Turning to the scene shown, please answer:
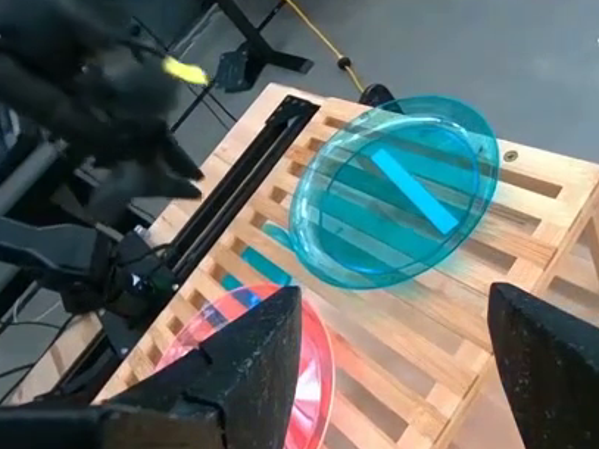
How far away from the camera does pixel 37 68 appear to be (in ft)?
1.29

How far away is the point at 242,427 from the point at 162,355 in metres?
0.32

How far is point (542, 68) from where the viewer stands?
1.63m

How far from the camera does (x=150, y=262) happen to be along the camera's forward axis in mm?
724

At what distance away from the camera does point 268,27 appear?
3021mm

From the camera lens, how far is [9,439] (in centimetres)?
3.8

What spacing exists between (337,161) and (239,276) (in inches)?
4.73

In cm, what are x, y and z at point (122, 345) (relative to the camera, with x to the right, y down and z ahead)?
(-23.6, 16.3, 67.4)

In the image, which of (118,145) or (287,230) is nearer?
(287,230)

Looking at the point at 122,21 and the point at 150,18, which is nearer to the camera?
the point at 122,21

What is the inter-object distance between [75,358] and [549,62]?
1700 mm

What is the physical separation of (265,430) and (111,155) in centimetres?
42.1

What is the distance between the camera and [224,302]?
1.159 feet

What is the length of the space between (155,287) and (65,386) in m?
0.21

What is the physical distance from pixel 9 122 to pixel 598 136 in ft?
4.99

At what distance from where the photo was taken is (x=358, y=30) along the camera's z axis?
244.0 cm

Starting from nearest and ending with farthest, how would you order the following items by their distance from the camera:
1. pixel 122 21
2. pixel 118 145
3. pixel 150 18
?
pixel 122 21, pixel 118 145, pixel 150 18

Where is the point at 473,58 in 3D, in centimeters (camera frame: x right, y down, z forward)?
(70.3, -67.3, 185.8)

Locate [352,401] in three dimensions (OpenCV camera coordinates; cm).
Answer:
(3.1, 10.1, 27.2)

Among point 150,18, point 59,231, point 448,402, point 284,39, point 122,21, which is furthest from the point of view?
point 150,18

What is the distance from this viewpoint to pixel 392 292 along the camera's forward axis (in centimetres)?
29.4

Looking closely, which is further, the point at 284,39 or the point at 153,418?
the point at 284,39

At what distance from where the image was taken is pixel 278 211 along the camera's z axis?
399 millimetres
